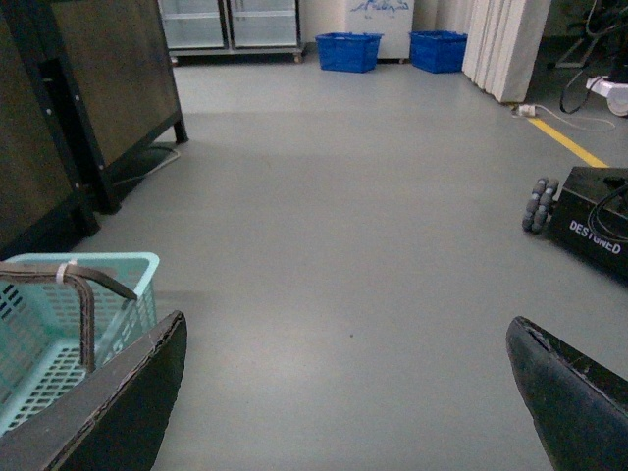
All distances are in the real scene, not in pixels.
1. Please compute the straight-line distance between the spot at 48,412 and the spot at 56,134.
Around 117 cm.
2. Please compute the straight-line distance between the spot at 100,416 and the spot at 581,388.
Around 9 cm.
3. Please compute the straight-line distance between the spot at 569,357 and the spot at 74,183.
Around 124 cm.
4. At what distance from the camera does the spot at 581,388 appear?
7 cm.
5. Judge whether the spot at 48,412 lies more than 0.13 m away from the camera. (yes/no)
no
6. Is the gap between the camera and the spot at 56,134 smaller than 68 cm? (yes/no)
no
